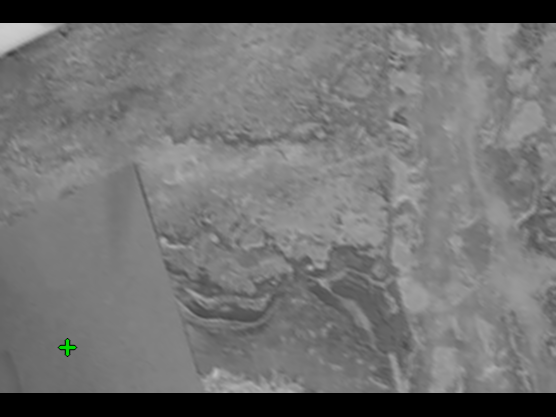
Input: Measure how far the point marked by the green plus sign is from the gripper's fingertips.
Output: About 17.0 centimeters.
